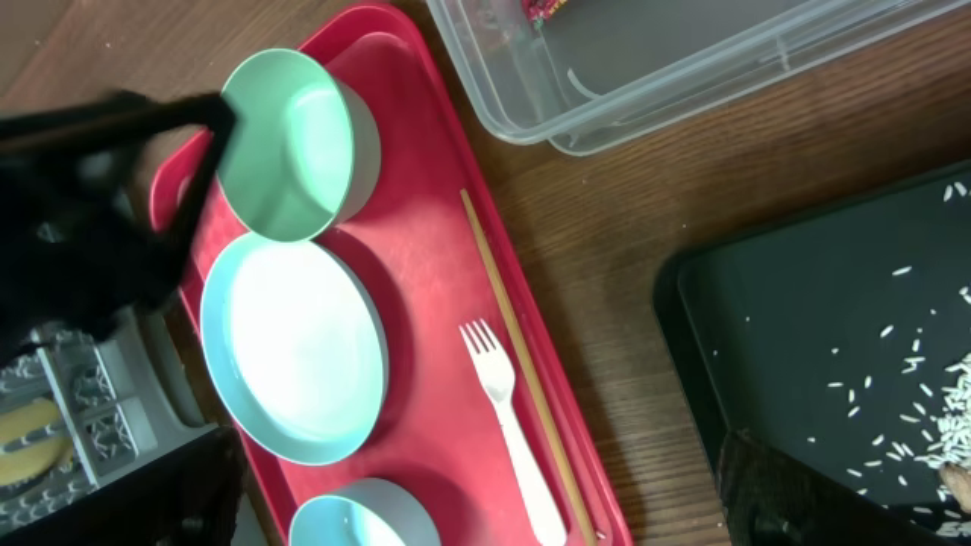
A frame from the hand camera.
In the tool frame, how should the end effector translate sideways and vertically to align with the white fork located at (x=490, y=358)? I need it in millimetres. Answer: 5 mm right and 109 mm down
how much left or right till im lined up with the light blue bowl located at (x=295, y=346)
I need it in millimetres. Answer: 148 mm left
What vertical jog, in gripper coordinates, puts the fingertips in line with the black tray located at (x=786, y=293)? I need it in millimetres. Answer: 40 mm down
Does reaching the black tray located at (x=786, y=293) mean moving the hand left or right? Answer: Right
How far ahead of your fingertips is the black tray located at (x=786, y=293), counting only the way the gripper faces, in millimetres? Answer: About 147 mm
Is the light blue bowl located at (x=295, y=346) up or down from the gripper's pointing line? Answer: Down
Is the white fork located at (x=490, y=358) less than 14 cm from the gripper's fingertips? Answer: No
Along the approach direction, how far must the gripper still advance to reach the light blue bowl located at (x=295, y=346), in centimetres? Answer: About 25.5 cm
